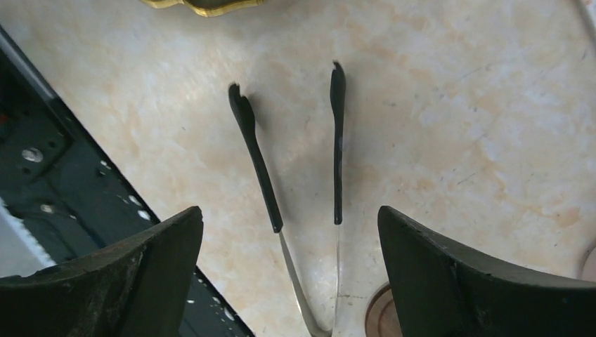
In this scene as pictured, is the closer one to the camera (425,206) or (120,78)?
(425,206)

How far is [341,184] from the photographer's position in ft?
0.860

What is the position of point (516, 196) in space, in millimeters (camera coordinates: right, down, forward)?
(176, 21, 242)

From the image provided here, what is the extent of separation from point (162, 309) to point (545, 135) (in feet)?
0.932

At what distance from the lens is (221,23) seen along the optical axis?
264 mm

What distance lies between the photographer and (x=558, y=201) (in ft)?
0.781

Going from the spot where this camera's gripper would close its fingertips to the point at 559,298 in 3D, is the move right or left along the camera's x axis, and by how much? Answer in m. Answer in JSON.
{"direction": "right", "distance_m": 0.045}

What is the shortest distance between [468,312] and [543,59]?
0.246 metres

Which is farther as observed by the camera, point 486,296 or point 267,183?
point 267,183

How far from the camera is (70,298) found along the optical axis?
0.061 metres

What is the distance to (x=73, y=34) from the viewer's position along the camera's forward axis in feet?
0.937

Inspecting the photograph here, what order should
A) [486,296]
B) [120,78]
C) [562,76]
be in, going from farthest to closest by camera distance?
[120,78]
[562,76]
[486,296]

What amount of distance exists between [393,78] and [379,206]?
0.348ft

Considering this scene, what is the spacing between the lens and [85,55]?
0.938 feet

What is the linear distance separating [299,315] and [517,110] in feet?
0.832

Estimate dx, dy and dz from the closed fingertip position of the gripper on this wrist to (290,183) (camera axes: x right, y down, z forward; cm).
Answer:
(-0.3, -0.9, 12.0)

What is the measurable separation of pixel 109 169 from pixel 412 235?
11.53 inches

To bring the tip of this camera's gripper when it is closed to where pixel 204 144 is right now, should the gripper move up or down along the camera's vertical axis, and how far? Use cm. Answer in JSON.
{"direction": "up", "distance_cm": 4.4}

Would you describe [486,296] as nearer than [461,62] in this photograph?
Yes

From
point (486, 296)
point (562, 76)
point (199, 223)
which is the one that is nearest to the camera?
point (486, 296)

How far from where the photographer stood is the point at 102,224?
0.298 m

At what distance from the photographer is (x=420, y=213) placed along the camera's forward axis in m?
0.255

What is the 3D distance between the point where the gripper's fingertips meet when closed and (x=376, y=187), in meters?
0.130

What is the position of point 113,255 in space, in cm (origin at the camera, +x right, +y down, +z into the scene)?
(-5.3, 2.4, 8.6)

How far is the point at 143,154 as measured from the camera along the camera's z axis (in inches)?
11.31

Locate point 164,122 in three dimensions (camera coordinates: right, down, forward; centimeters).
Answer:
(-12.5, -4.5, 28.1)
